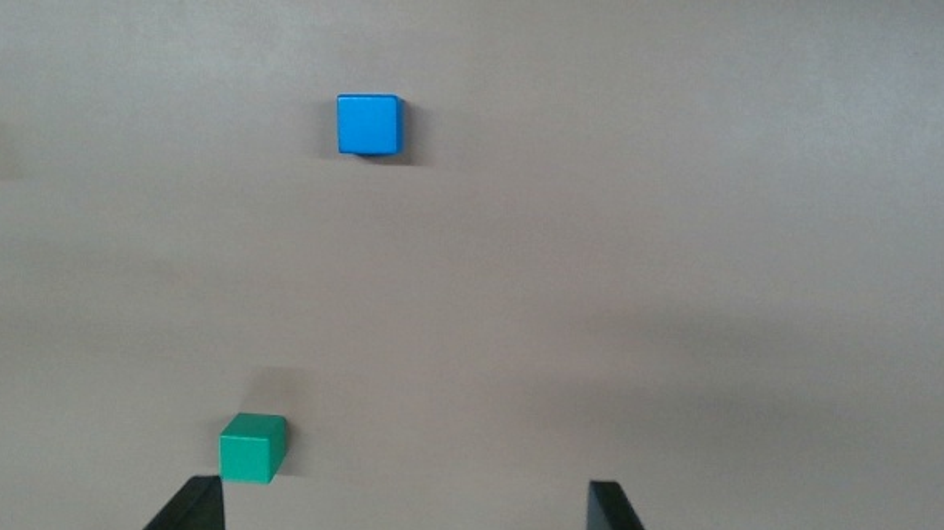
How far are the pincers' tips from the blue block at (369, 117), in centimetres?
41.0 cm
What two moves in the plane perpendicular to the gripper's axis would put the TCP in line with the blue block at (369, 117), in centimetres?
5.6 cm to the left, 14.7 cm up
